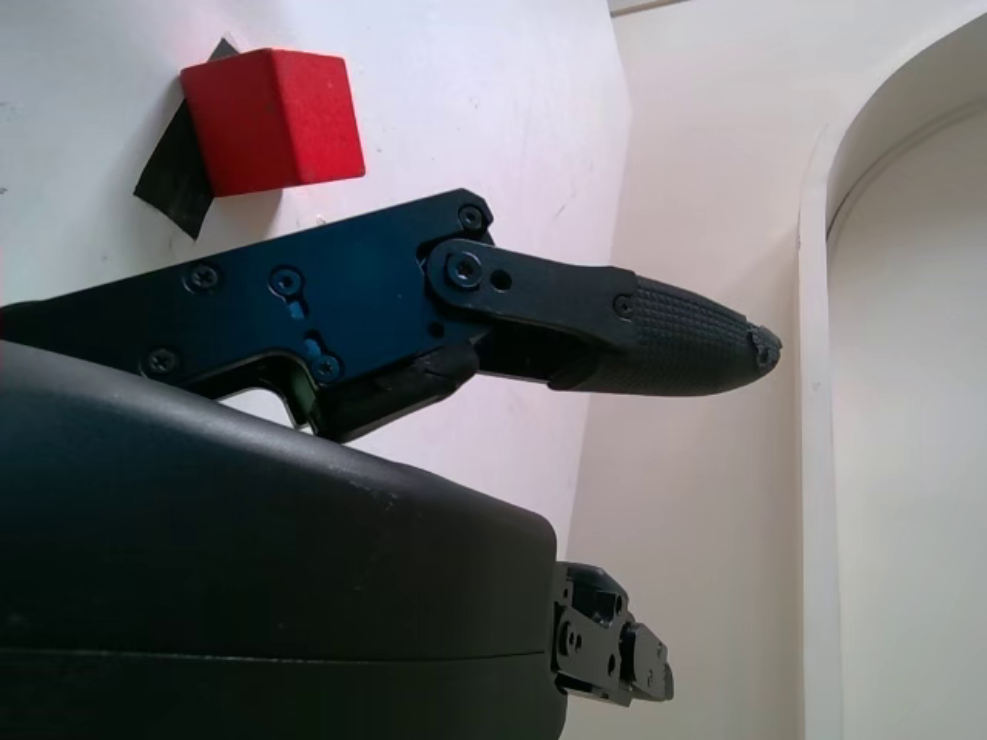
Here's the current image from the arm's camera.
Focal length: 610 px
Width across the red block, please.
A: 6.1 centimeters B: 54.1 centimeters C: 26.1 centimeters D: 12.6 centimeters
A

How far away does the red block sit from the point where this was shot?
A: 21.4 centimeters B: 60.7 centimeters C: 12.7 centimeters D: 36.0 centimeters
A

